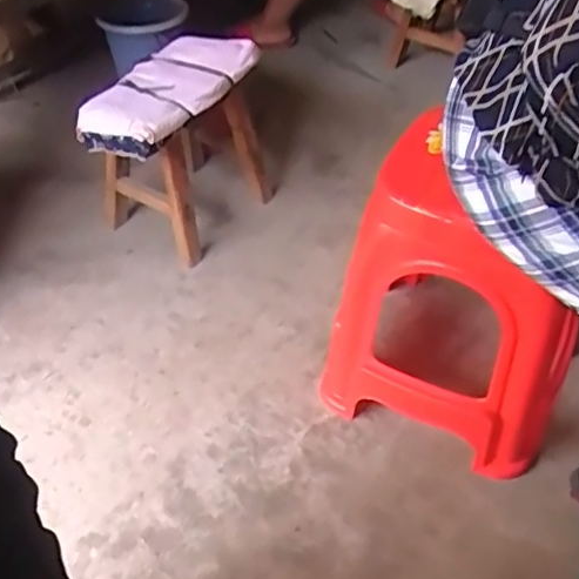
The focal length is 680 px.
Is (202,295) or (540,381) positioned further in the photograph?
(202,295)

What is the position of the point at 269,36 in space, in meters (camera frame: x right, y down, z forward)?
(-0.073, -0.918, 2.491)

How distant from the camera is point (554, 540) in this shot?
106.5 cm

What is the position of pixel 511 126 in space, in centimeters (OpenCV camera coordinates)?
(27.4, -20.1, 84.3)

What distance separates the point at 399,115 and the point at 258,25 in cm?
101.8

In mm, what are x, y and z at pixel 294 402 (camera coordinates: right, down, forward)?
(9, 215, 1302)

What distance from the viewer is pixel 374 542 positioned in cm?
108.3

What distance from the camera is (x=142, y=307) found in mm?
1530

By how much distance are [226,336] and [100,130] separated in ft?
1.59

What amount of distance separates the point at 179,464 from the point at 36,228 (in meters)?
0.89

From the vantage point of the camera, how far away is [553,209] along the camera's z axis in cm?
80.6

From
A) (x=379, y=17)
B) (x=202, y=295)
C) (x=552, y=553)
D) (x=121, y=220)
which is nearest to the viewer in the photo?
(x=552, y=553)

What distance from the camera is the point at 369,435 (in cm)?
124.3

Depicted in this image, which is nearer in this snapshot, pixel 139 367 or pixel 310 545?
pixel 310 545

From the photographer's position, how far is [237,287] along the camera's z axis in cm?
154.2

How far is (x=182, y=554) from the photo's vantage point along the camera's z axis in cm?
108.5

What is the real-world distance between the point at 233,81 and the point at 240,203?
35.0cm

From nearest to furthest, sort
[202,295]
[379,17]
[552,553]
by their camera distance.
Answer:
[552,553] < [202,295] < [379,17]

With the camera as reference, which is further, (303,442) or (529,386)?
(303,442)

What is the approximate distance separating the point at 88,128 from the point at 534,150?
0.90 m

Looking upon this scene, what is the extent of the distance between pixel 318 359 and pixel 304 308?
5.99 inches

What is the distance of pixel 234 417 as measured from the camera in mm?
1269

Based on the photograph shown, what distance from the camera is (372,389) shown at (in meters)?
1.19
